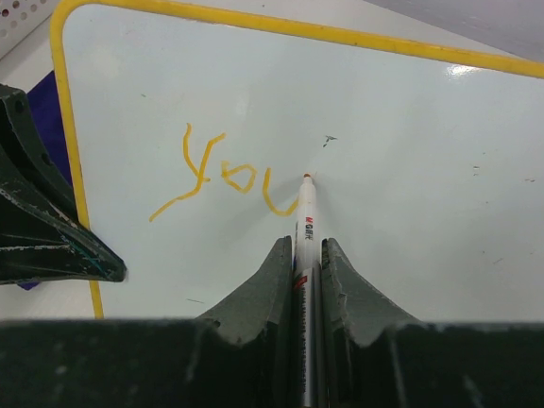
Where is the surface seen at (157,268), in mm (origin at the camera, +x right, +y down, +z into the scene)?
(-71, 40, 263)

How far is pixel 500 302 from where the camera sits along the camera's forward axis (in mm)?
212

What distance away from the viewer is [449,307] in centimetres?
22.3

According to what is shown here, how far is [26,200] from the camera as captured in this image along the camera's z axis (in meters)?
0.230

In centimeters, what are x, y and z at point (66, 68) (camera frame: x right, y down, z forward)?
(-10.0, -6.6, 20.8)

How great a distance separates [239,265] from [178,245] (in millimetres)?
38

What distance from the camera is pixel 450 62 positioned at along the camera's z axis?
16.3cm

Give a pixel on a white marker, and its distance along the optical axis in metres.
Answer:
(303, 219), 0.159 metres

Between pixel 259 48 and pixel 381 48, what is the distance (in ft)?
0.174

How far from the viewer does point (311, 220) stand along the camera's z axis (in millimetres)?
159

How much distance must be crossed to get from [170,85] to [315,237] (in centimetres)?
10.7

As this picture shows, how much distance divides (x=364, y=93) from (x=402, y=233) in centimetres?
7.6

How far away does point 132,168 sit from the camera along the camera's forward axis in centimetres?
22.9

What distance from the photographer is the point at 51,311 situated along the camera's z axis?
370 millimetres

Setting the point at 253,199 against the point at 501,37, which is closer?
the point at 253,199

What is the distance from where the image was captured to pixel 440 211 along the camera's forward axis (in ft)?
0.640

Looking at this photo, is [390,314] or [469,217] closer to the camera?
[390,314]

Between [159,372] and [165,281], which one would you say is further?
[165,281]
